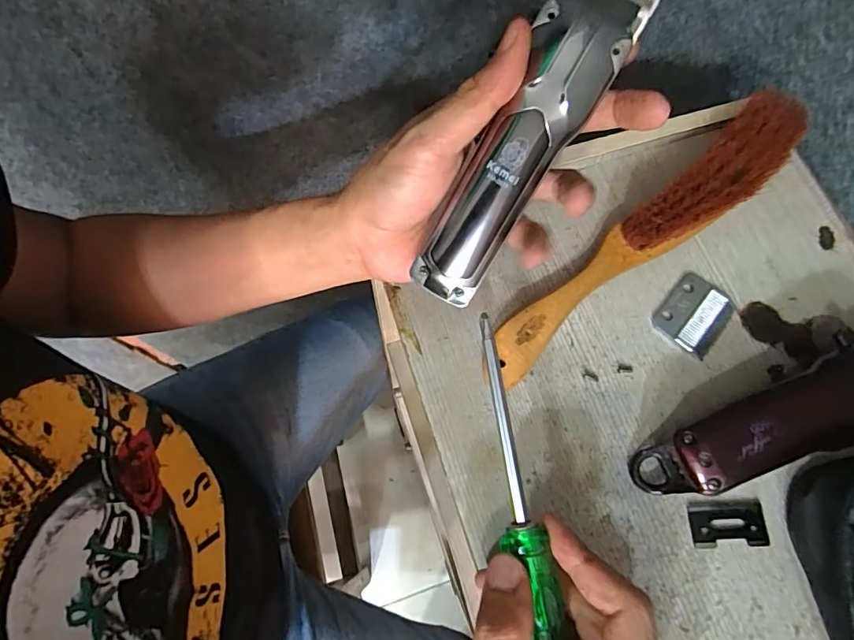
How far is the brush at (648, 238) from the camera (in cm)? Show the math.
Opposite edges: (503, 373), (800, 103)
Physical span across the view ≈ 24.7 cm
Apparent span = √((800 - 503)² + (373 - 103)²) = 401 px
Focal length ≈ 490 px
Distance = focal length × physical span / apparent span = 490 × 24.7 / 401 = 30.2 cm
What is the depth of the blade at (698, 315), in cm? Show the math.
Opposite edges: (714, 284), (672, 343)
Physical span across the view ≈ 4.5 cm
Apparent span = √((714 - 672)² + (343 - 284)²) = 72 px
Distance = focal length × physical span / apparent span = 490 × 4.5 / 72 = 30.6 cm
